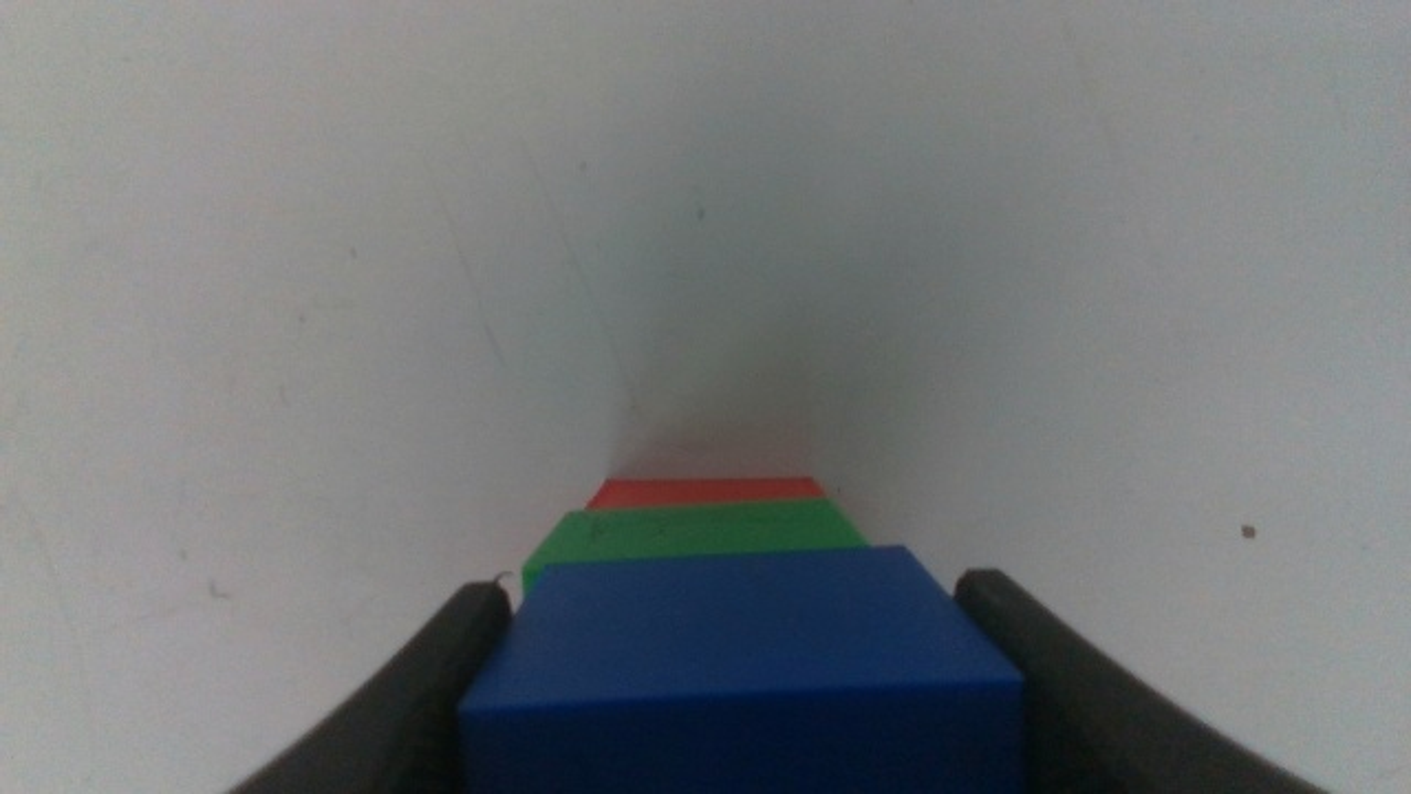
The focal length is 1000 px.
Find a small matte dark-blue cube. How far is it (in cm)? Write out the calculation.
Location: (790, 671)
Endpoints: (481, 674), (1014, 668)
Apparent size = √((1014 - 481)² + (674 - 668)²) = 533 px
Physical size ≈ 5.3 cm
Depth = focal length × physical size / apparent size = 1000 × 5.3 / 533 = 9.9 cm
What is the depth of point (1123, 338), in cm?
23.5
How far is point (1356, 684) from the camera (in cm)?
23.9
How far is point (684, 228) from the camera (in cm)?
23.1
